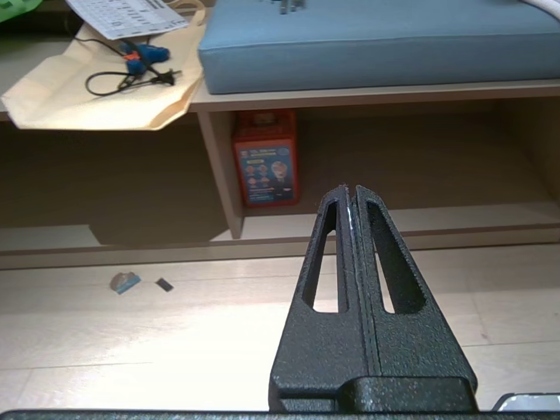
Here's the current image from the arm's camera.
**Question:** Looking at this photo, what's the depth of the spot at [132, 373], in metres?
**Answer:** 0.767 m

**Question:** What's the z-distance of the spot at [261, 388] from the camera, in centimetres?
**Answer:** 71.2 cm

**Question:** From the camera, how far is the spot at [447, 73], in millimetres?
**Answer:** 613 mm

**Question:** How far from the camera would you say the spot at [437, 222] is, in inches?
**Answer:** 34.0 in

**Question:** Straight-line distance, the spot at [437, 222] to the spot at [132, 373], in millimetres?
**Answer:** 728 mm

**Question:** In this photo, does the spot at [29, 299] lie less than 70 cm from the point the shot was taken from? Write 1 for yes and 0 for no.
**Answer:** 0

